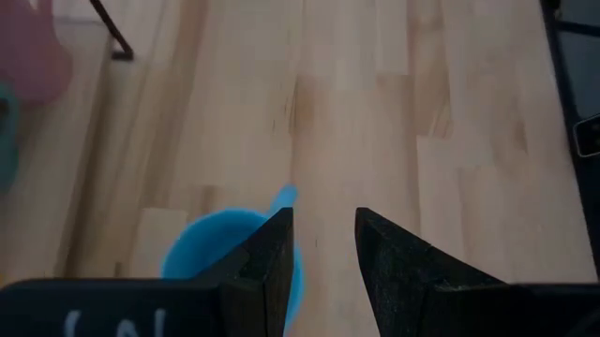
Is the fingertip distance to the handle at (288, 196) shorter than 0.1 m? No.
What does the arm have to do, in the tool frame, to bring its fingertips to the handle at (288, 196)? 0.025 m to the left, 0.071 m down, 0.181 m forward.
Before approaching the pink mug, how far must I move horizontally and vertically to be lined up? 0.205 m to the left, 0.054 m up.
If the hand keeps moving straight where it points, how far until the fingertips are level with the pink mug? 0.136 m.
